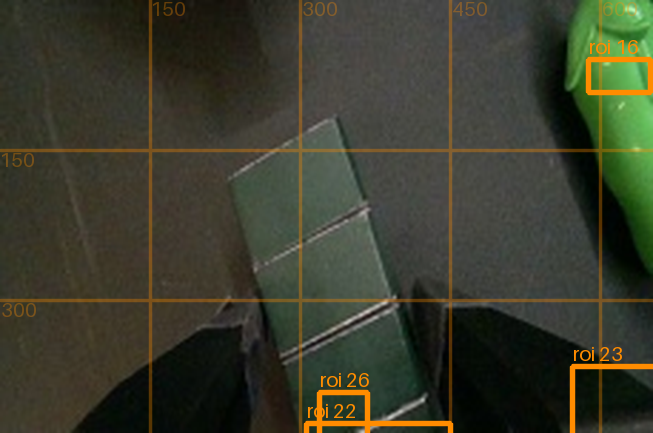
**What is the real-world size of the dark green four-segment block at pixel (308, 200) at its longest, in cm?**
3.4 centimetres

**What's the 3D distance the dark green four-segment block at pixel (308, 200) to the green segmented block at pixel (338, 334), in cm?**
2.9 centimetres

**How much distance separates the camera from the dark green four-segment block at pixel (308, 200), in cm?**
12.8 centimetres

